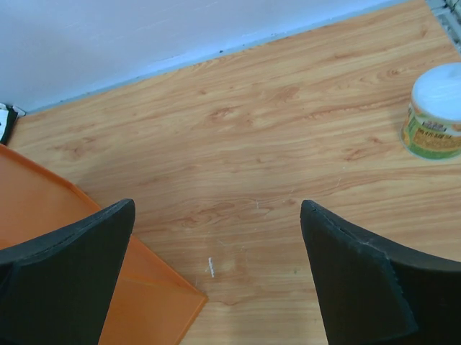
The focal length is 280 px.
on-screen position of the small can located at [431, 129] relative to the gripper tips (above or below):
above
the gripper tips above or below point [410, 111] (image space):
below
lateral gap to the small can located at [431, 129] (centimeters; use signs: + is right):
+23
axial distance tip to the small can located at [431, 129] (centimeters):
15
